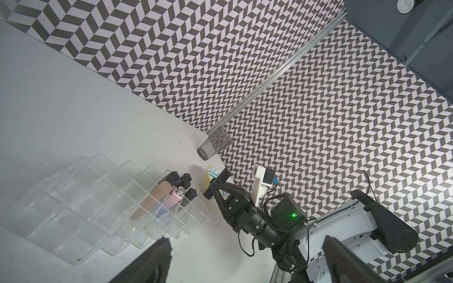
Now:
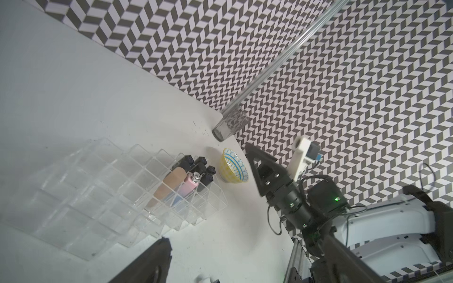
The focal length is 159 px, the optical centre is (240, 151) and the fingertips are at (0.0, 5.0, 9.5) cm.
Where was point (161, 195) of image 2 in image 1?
[146, 206]
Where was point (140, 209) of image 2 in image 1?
[125, 220]
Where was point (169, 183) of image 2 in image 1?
[155, 195]
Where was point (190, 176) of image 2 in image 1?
[175, 190]
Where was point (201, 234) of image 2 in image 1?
[183, 247]
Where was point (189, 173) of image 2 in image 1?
[174, 187]
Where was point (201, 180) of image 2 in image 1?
[185, 194]
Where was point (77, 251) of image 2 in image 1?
[64, 256]
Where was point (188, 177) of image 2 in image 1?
[173, 191]
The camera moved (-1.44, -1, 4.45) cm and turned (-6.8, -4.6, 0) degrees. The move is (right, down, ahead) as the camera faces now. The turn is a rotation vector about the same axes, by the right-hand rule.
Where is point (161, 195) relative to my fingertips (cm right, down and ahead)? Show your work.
Match in image 1: (146, 206)
Lens distortion: small, but non-square pixels can throw off triangulation
Depth ≈ 25.1 cm
Right of the camera ≈ -12.6 cm
Down from the camera ≈ 6.4 cm
From the fingertips = (right, down, depth) − fingertips = (-12.6, 6.4, 25.1) − (0.0, 5.0, 9.5) = (-12.6, 1.4, 15.6) cm
Would closing now pinch that exact spot? no
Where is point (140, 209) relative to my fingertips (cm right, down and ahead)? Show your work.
Match in image 1: (125, 220)
Lens distortion: small, but non-square pixels can throw off triangulation
Depth ≈ 24.8 cm
Right of the camera ≈ -15.7 cm
Down from the camera ≈ 8.4 cm
From the fingertips = (right, down, depth) − fingertips = (-15.7, 8.4, 24.8) − (0.0, 5.0, 9.5) = (-15.7, 3.4, 15.3) cm
Would closing now pinch that exact spot? no
